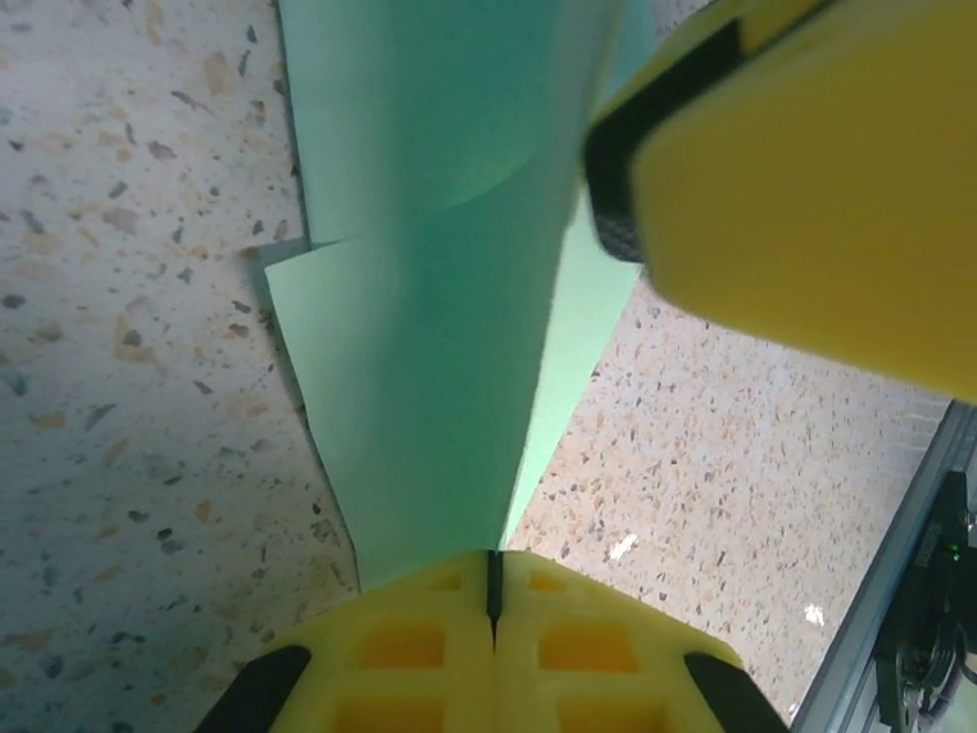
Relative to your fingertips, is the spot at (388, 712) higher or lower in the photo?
lower
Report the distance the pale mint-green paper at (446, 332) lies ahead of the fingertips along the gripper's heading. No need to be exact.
2 cm
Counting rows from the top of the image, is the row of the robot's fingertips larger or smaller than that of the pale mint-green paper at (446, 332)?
larger
